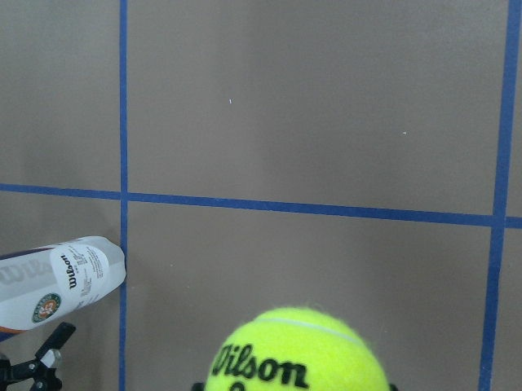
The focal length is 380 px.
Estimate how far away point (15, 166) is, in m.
0.514
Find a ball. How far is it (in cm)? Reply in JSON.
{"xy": [290, 349], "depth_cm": 11.8}
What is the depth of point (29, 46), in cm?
49.4
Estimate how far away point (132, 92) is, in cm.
44.7
